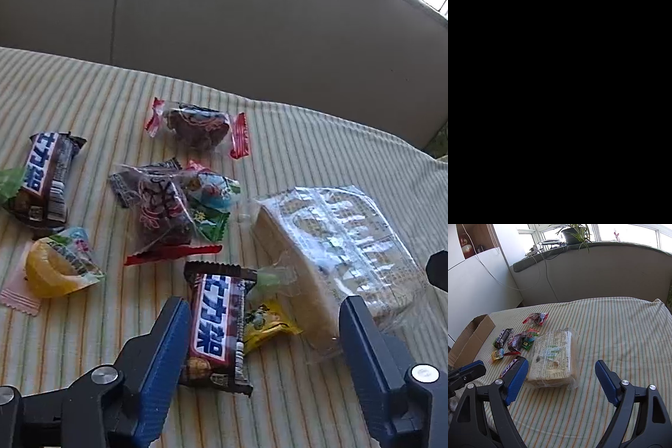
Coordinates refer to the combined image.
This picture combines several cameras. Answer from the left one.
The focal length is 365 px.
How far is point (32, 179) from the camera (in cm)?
17.9
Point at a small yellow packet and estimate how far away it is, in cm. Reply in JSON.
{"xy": [270, 321], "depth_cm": 19.4}
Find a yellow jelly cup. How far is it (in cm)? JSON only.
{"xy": [60, 270], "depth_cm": 15.5}
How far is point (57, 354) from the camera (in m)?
0.140
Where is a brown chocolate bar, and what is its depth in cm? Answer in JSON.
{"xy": [216, 328], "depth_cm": 16.6}
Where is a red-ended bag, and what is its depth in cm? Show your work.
Position in the image: (194, 122)
Edges: (147, 120), (248, 137)
Size in the image = √((248 - 147)² + (137 - 120)²) = 102 px
True size ≈ 8.0 cm
Depth = focal length × true size / size in the image = 365 × 8.0 / 102 = 28.6 cm
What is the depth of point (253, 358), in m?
0.185
